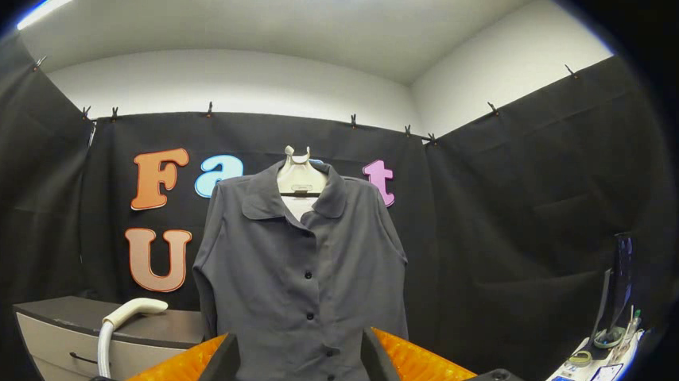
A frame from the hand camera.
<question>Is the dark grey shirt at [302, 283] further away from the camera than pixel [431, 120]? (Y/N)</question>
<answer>N</answer>
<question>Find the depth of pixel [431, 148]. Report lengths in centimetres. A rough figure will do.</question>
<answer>169 cm</answer>
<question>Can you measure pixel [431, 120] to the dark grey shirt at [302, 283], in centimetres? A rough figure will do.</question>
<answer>227 cm</answer>
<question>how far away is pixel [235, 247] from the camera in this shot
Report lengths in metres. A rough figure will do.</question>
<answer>0.48 m</answer>
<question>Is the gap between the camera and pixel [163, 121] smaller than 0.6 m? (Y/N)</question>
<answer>N</answer>
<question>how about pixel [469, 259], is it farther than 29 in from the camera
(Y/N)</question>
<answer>Y</answer>
